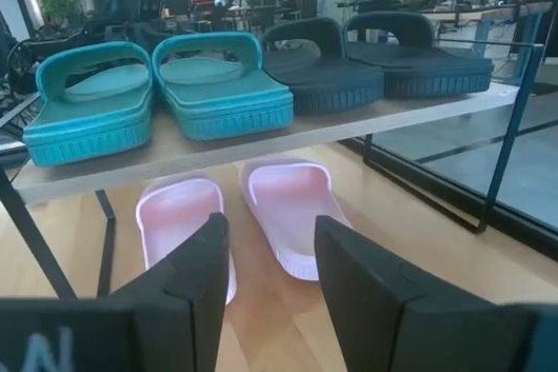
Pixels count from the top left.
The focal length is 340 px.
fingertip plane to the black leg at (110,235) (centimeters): 27
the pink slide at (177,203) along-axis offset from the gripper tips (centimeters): 26
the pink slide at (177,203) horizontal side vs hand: left
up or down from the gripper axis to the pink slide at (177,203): down
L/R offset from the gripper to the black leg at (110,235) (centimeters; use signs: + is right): -17
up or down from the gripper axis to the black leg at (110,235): down
